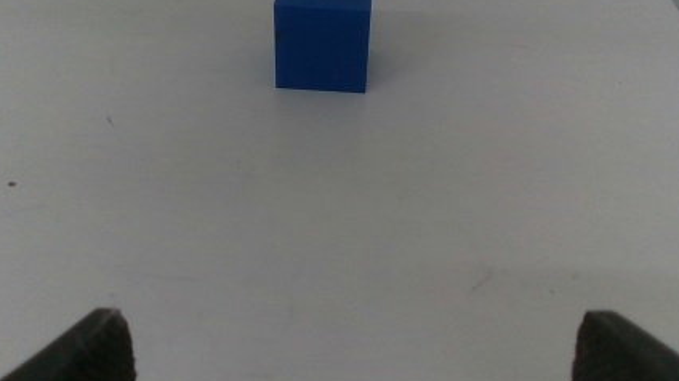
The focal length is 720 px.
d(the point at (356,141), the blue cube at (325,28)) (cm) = 6.3
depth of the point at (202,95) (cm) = 40.8
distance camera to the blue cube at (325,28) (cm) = 38.2
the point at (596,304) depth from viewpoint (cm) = 30.3
